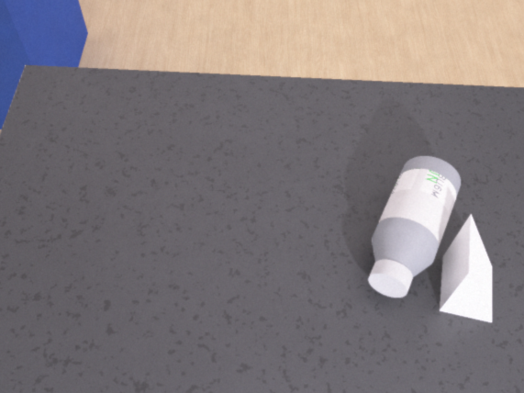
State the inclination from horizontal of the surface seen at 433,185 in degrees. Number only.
6
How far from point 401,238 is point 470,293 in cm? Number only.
6.3
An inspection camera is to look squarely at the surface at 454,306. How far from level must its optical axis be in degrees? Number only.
0
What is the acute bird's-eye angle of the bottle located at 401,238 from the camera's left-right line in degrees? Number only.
63
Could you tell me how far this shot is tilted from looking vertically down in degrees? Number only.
35
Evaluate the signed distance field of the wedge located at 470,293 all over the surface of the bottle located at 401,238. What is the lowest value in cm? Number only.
0.9
